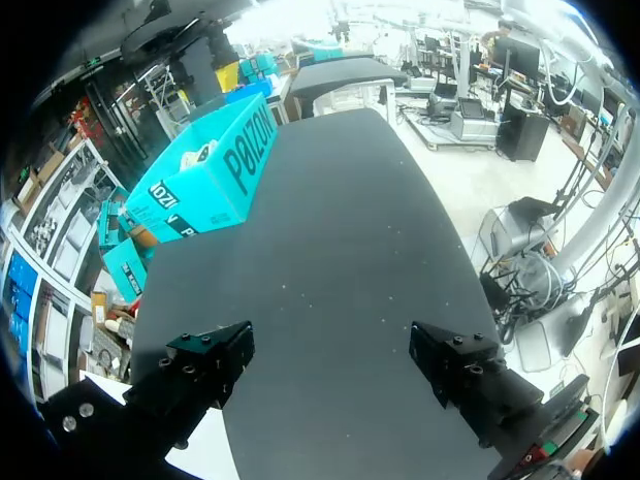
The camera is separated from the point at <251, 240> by 39.1 cm.
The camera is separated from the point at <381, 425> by 17.7 cm.
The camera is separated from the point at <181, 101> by 253.4 cm.
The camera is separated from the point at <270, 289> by 32.1 cm.
